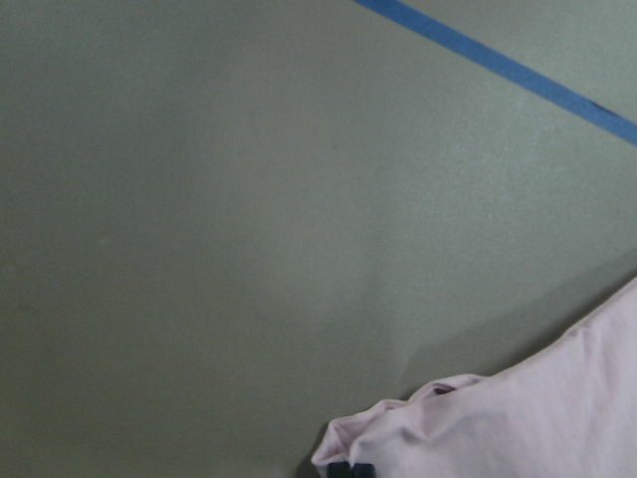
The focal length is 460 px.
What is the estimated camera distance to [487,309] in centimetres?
18.5

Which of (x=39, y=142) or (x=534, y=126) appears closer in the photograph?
(x=39, y=142)

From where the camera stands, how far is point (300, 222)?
178 mm

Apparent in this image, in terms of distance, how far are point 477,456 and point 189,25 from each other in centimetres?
20.0

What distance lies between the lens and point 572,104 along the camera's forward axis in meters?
0.21

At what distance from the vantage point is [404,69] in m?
0.20

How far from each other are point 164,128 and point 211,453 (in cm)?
12.0

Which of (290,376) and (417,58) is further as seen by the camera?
(417,58)

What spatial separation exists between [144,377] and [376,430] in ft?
0.28

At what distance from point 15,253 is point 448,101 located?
0.581ft

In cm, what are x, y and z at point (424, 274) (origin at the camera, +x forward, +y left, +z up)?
(18.3, -4.2, -1.3)

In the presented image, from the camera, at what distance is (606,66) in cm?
21.4

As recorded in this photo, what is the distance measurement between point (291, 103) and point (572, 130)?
0.413ft

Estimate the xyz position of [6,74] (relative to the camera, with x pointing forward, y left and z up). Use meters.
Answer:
(0.171, 0.116, 0.062)

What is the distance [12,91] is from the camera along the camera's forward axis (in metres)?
0.17

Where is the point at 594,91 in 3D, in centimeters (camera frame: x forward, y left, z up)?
(21.1, -12.6, 6.9)

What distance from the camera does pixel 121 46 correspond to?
0.18 m

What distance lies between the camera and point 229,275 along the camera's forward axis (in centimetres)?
17.2

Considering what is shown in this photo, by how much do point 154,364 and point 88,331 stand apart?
0.085 feet

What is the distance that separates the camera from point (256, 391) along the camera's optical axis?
6.54 inches
